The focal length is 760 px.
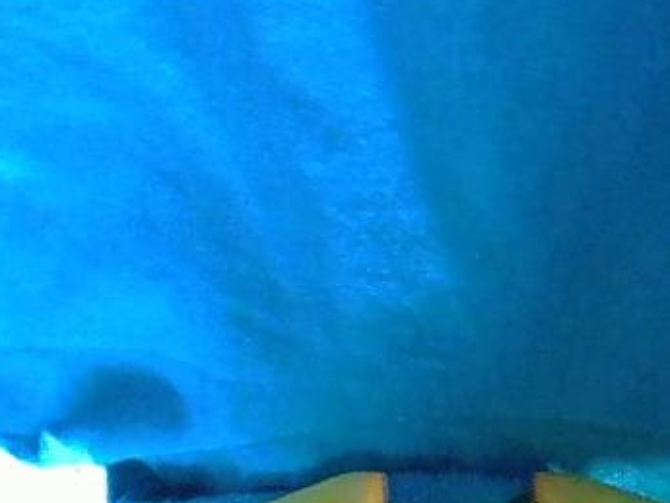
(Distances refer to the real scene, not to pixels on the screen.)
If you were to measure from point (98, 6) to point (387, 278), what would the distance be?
0.164 feet

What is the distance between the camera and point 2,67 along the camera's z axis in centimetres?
11.0

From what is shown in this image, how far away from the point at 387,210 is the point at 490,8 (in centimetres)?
2.7

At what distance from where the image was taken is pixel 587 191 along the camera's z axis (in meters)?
0.080

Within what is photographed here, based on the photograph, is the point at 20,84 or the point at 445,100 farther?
the point at 20,84

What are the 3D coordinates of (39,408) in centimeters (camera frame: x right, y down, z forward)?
(-4.8, 2.6, 13.5)

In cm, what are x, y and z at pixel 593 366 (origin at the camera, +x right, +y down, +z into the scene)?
(3.1, 1.4, 8.8)

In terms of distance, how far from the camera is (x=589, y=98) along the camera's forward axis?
0.076 meters

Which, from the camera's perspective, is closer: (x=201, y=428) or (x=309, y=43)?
(x=309, y=43)

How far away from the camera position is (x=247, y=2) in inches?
3.48

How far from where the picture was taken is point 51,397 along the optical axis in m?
0.133

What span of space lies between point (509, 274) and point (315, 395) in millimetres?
35

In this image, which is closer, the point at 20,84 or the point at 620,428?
the point at 620,428

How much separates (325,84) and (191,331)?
0.045 m

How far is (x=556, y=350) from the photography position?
9.0 centimetres

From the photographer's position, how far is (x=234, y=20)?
9.0cm

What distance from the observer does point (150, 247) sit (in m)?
0.112
